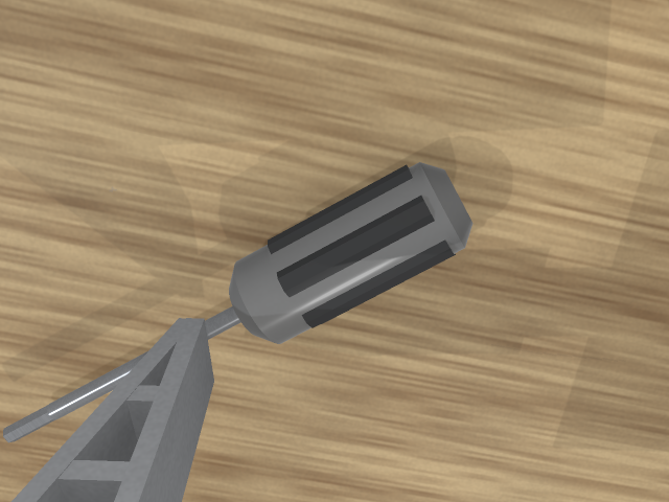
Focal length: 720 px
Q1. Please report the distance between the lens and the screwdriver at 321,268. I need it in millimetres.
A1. Roughly 113mm.

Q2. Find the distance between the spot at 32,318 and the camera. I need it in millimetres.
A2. Roughly 135mm.

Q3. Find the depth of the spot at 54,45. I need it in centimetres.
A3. Roughly 11.9cm.

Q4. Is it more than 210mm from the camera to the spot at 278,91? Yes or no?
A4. No.

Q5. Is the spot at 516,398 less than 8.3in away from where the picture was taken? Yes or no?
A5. Yes.

